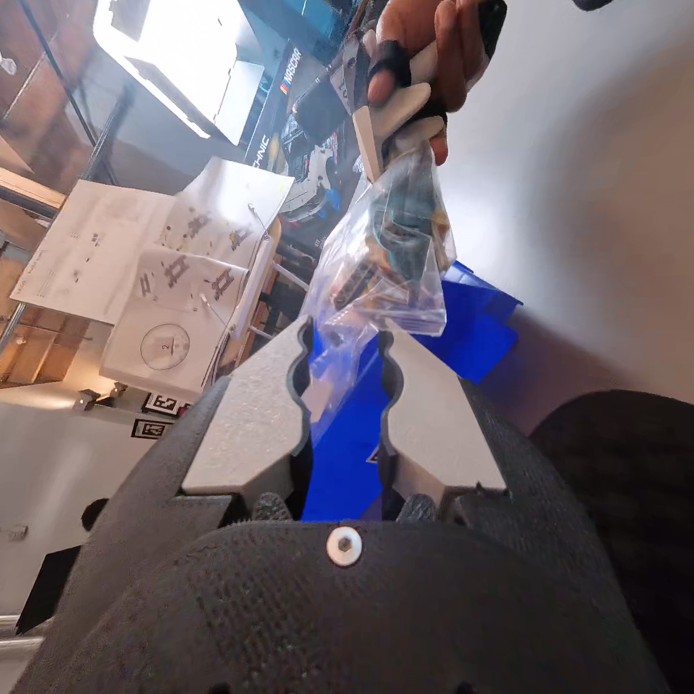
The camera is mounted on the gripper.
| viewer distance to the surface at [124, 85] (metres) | 3.82 |
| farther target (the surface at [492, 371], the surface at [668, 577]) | surface at [492, 371] |
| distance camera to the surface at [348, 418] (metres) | 0.20 |
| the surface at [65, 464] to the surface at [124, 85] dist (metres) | 4.90 |
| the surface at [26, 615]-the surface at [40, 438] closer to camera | surface at [26, 615] |
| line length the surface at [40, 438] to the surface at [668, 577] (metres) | 5.17 |
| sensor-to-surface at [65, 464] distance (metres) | 3.56 |
